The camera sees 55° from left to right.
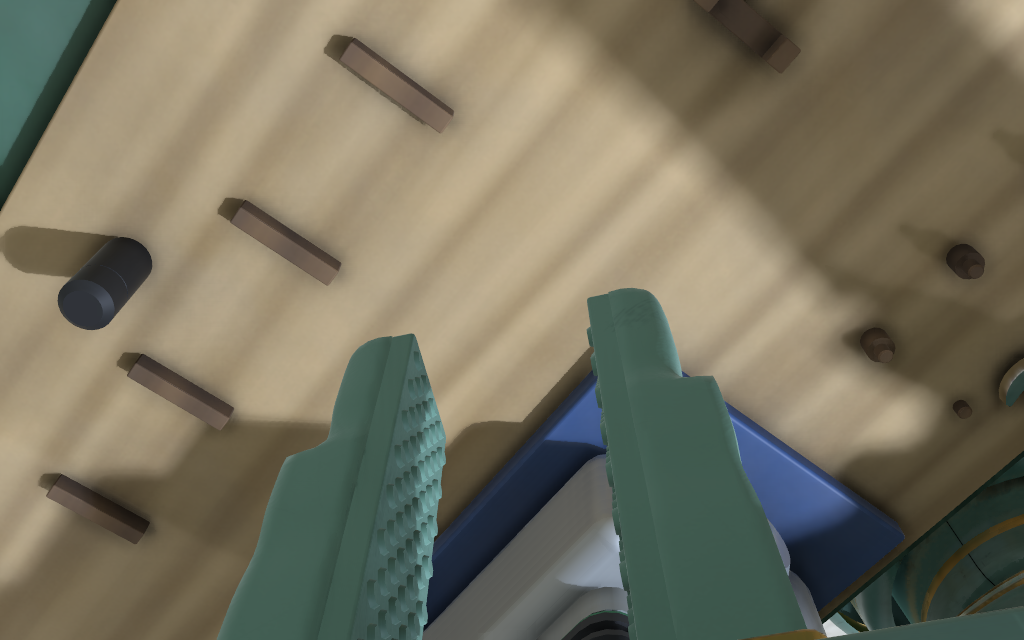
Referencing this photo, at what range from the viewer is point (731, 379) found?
0.408 metres

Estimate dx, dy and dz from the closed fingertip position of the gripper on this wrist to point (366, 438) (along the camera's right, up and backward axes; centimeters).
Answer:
(-1.9, -0.7, 2.9)

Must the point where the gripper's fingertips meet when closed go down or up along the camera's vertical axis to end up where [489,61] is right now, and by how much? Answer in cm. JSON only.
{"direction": "up", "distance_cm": 10.0}

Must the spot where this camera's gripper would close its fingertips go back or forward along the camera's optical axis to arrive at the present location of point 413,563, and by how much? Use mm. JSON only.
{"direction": "back", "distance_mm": 32}

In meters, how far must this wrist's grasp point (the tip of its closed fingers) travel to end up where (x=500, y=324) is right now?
0.245

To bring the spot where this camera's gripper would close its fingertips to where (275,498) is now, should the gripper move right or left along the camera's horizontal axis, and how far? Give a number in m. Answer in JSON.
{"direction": "left", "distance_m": 0.028}

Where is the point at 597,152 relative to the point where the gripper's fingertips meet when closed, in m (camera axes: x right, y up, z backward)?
(0.032, 0.070, -0.212)

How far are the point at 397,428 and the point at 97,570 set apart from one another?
0.388m

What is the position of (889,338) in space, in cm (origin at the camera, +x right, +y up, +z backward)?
(15.0, -0.7, -39.0)

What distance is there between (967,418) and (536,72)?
235mm

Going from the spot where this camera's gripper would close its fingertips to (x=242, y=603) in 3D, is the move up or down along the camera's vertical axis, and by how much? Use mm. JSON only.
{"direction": "down", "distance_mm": 21}

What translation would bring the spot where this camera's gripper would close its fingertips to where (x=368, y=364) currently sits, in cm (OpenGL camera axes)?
(-2.1, 0.1, 1.1)

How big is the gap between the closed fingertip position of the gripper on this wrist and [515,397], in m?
0.261

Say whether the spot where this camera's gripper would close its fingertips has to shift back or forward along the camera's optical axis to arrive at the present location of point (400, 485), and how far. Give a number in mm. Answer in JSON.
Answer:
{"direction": "back", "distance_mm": 33}

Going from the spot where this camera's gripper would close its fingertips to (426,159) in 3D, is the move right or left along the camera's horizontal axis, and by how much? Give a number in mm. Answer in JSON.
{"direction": "left", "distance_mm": 32}

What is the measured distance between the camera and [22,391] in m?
0.413

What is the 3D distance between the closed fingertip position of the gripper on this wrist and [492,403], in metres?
0.263

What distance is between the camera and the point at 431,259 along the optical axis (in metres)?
0.384

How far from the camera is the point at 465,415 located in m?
0.417
